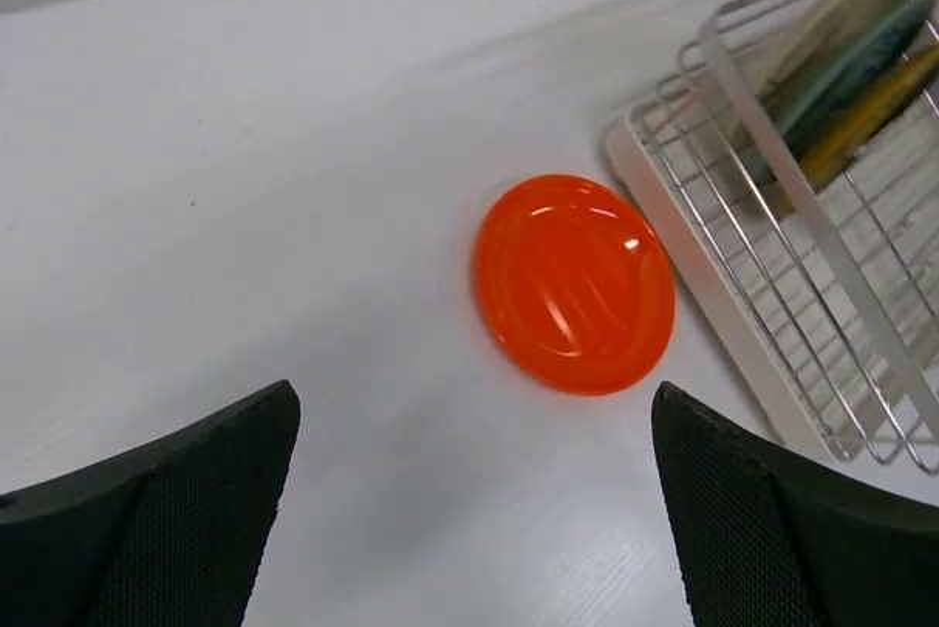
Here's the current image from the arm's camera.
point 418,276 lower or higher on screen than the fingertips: Higher.
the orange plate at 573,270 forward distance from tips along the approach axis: 21 cm.
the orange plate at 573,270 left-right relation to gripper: Right.
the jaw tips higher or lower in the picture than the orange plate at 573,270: Lower.
